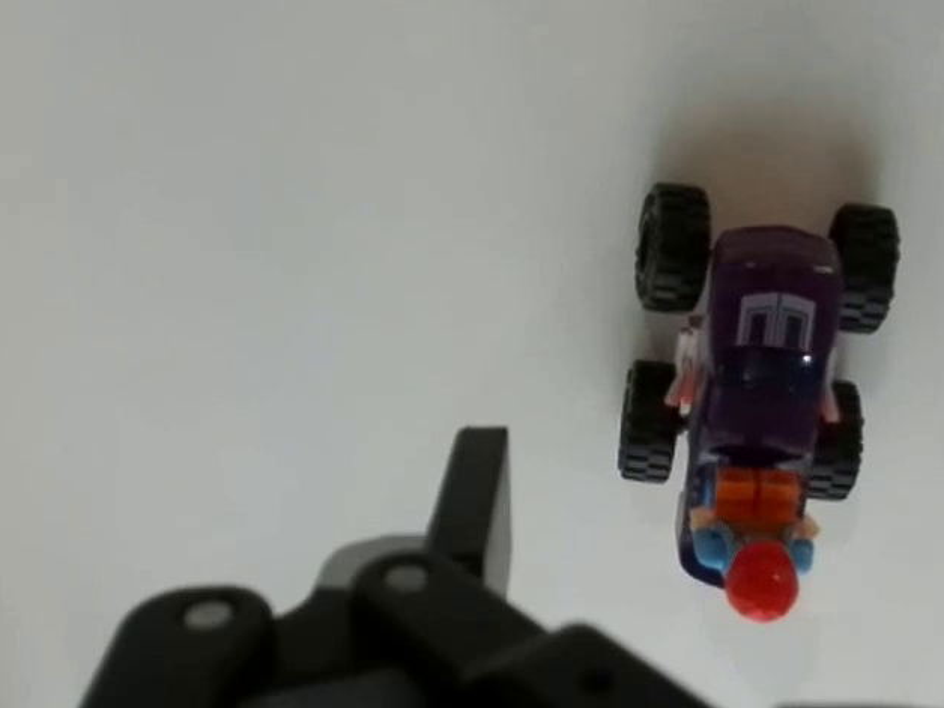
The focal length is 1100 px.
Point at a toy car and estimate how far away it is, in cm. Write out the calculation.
Position in the image: (794, 284)
Edge pixels: (730, 602), (770, 226)
Size in the image = √((770 − 730)² + (602 − 226)²) = 378 px
Real size ≈ 7.1 cm
Distance from the camera = focal length × real size / size in the image = 1100 × 7.1 / 378 = 20.7 cm
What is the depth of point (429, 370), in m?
0.260
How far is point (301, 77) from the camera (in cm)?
23.7
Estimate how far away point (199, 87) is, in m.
0.239
